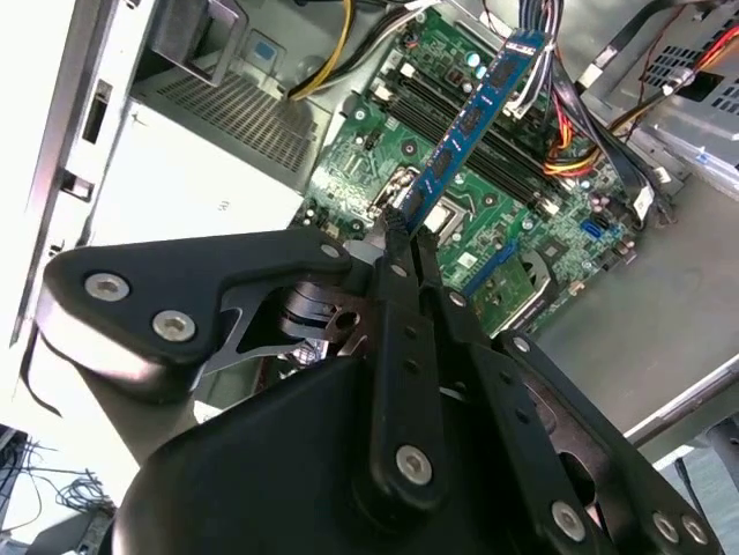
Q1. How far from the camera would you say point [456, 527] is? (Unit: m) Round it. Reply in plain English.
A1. Its depth is about 0.07 m.

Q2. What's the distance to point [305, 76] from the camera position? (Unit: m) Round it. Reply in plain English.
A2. That's 0.32 m.

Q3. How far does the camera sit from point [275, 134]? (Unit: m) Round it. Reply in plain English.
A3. I'd estimate 0.24 m.

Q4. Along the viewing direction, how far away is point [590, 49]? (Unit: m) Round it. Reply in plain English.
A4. Close to 0.31 m.

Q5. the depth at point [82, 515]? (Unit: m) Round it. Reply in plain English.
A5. Looks like 2.03 m.

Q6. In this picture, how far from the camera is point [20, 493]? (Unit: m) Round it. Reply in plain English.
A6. Somewhere near 1.94 m.

